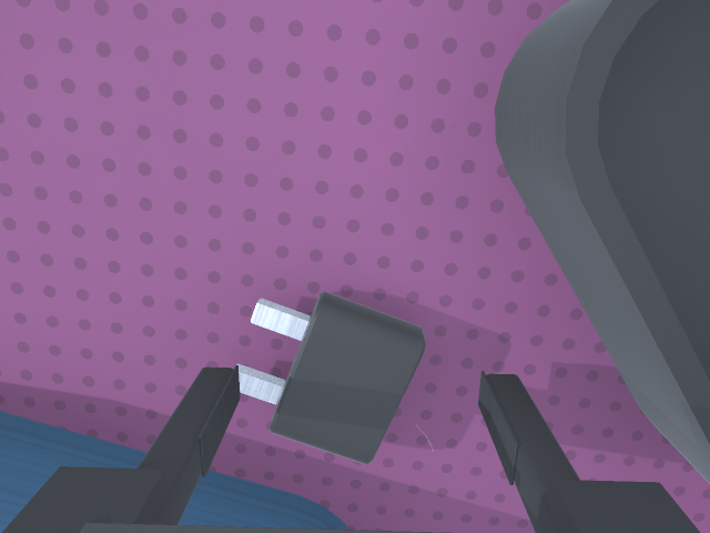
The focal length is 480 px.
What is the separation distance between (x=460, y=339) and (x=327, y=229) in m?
0.051

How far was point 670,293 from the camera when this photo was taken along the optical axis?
0.134 m

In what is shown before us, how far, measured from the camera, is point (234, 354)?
0.146 meters

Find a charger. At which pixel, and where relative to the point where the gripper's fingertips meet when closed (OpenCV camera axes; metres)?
(337,374), offset (-0.006, -0.004, -0.004)

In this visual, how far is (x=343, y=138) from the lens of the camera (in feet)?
0.415

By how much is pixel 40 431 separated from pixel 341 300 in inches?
4.15

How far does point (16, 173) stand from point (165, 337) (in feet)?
0.197

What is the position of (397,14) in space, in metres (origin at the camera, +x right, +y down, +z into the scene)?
(0.010, -0.062, 0.118)

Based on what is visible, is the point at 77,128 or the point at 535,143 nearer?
the point at 535,143

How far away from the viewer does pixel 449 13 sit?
0.385 ft

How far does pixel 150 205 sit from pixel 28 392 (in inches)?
2.95

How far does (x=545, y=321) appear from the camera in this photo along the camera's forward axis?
14.1 cm

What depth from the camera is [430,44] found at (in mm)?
120

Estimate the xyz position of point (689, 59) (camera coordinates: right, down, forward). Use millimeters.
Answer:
(81, -50, 117)

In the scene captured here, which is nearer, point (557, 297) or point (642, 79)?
point (642, 79)

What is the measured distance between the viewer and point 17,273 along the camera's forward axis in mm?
139

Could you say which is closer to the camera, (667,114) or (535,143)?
(535,143)

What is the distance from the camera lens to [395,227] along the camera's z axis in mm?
133
